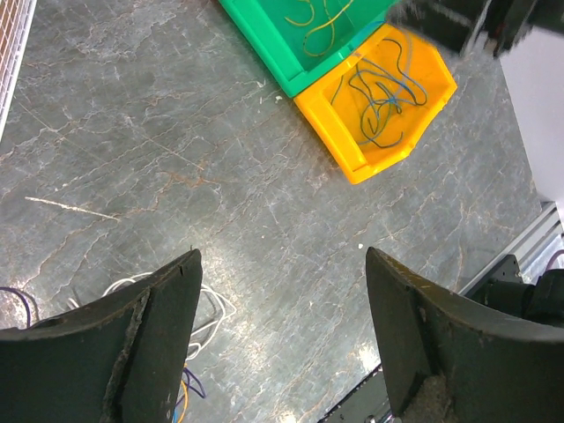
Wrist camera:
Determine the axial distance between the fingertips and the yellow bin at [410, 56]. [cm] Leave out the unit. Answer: 34.1
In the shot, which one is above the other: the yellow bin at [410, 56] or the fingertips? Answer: The yellow bin at [410, 56]
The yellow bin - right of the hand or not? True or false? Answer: True
